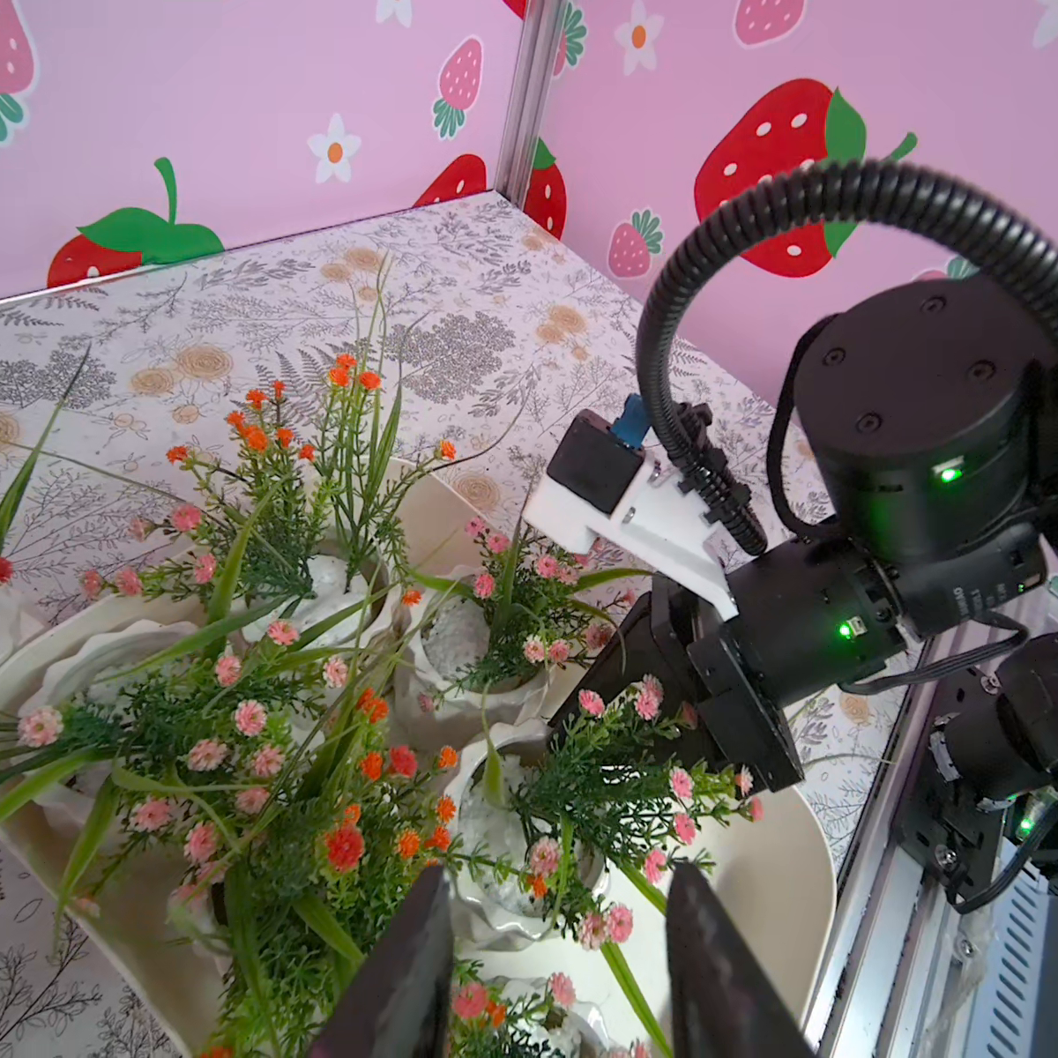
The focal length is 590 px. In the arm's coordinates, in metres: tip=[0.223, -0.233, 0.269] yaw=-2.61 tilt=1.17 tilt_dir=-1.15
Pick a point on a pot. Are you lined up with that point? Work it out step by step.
Pot: pixel (491, 927)
Where the gripper would land, going straight down: (430, 1004)
Offset right in the picture ≈ 0.009 m
Offset up in the picture ≈ 0.016 m
Picture right, in the arm's axes = (cos(yaw), sin(yaw)) = (cos(-2.61), sin(-2.61)) = (-0.862, -0.507)
Picture up, in the arm's axes = (-sin(yaw), cos(yaw)) = (0.507, -0.862)
Move = offset right × picture right + offset up × picture up = 0.009 × (-0.862, -0.507) + 0.016 × (0.507, -0.862) = (0.000, -0.018) m
Target = tip + move = (0.223, -0.233) + (0.000, -0.018) = (0.223, -0.251) m
Distance to move = √(0.000² + (-0.018)²) = 0.018 m
Lined up (within 0.02 m)? 0.018 < 0.02, so yes
